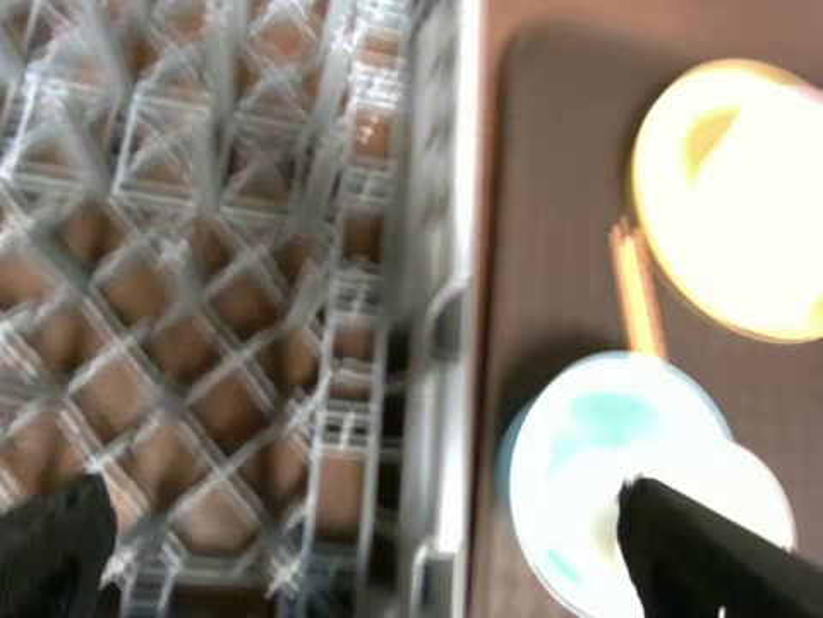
> Distance of the grey dish rack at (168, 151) from the gripper fingertips? Roughly is fine. Answer in a sentence.
The gap from the gripper tips to the grey dish rack is around 247 millimetres.
